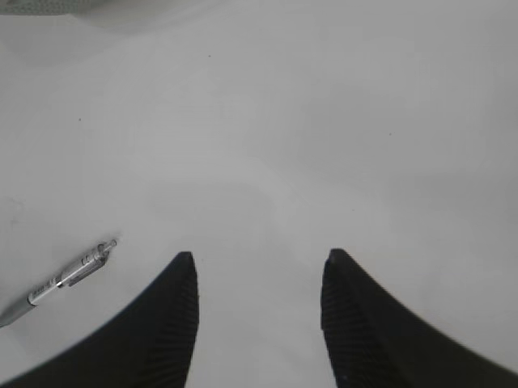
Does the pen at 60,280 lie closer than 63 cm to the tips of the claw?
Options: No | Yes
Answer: Yes
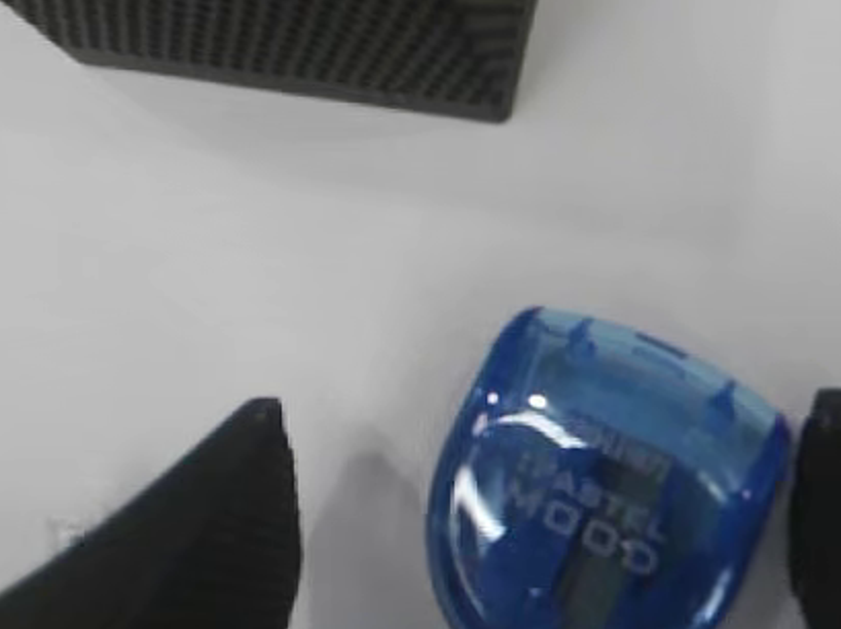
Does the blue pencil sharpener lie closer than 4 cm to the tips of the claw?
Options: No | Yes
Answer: Yes
